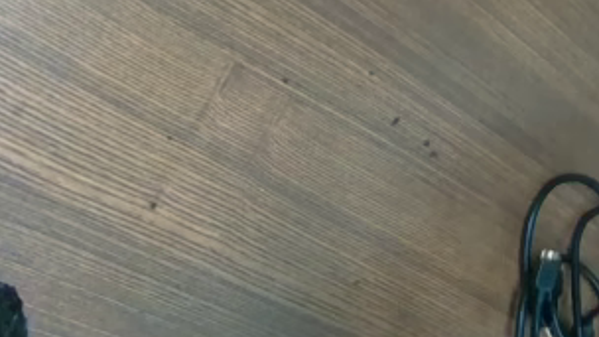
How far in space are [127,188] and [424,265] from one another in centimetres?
18.6

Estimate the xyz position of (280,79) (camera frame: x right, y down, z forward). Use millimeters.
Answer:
(-10, -49, 347)

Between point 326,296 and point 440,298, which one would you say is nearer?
point 326,296

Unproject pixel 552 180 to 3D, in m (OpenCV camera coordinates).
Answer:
(0.176, 0.008, 0.437)

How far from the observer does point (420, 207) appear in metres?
0.393

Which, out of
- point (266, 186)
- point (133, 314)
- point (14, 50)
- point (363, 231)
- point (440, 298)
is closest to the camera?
point (14, 50)

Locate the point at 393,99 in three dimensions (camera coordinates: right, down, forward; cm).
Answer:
(5.6, -4.1, 37.8)

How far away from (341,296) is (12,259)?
17.4 cm

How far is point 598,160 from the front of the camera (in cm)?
45.5

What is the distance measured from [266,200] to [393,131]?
8.8cm

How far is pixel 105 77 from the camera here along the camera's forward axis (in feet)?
1.019

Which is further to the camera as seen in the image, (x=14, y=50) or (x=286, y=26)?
(x=286, y=26)

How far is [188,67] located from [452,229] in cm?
19.4

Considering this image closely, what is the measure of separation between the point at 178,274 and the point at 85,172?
0.070 metres

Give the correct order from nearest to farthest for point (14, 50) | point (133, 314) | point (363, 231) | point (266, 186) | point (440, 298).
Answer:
point (14, 50) → point (133, 314) → point (266, 186) → point (363, 231) → point (440, 298)

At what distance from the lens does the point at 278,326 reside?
1.186 ft

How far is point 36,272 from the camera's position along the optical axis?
1.010 ft

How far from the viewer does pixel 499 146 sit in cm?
41.5

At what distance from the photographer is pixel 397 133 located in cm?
38.1

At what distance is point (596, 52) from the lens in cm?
44.5

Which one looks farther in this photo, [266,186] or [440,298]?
[440,298]

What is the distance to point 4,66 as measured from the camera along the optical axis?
29.3 cm

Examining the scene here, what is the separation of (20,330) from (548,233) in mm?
402
